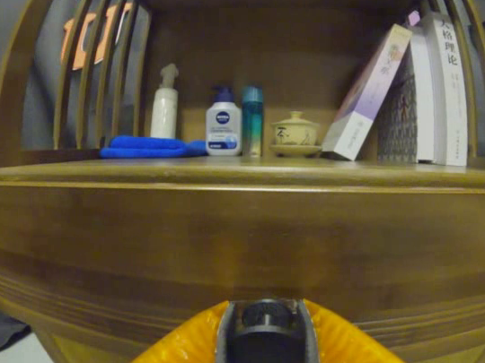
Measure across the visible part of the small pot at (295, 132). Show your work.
True size ≈ 7.1 cm
Edge pixels: (273, 128), (318, 128)
Size in the image = 318 − 273 = 45 px
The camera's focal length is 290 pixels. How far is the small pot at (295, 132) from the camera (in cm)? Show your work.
Depth = focal length × true size / size in the image = 290 × 7.1 / 45 = 45.8 cm
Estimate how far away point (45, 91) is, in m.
0.739
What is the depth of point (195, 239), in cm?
16.7
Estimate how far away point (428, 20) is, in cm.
30.7
